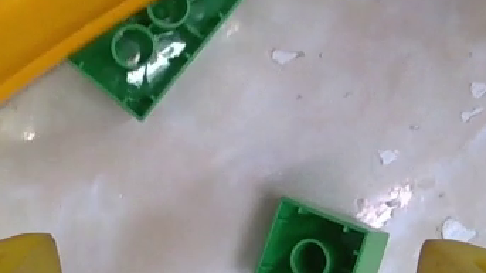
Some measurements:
Question: To swap the places of the larger green lego located at (166, 30) and the small green lego located at (318, 262), which way in the image must the larger green lego located at (166, 30) move, right or left?
Answer: right

Question: If the picture stays fixed, which way must the frame move to put the orange bin located at (3, 51) in the centre, right or left?
Answer: left

Question: Were the larger green lego located at (166, 30) swapped with the small green lego located at (318, 262), would the larger green lego located at (166, 30) move toward the right side of the frame?
Answer: yes

Question: If this photo were turned upside down, which would then appear higher in it: the larger green lego located at (166, 30) or the small green lego located at (318, 262)?
Answer: the small green lego

Question: The orange bin located at (3, 51) would fall on which page of a book spread, left or right, if the image is printed as-is?
Answer: left

